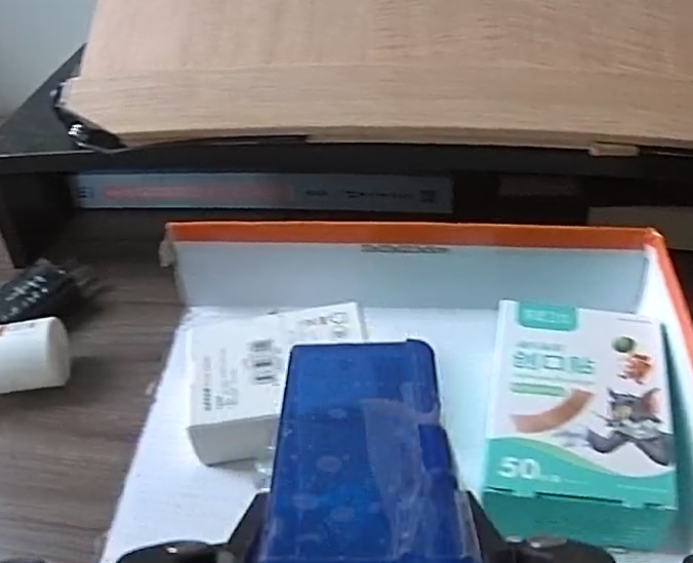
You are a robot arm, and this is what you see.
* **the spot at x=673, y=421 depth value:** 28.5 centimetres
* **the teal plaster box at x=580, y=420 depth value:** 26.6 centimetres
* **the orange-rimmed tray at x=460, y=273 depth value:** 35.1 centimetres
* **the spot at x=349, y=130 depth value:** 33.1 centimetres
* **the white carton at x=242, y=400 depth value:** 29.3 centimetres
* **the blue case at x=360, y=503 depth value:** 10.8 centimetres
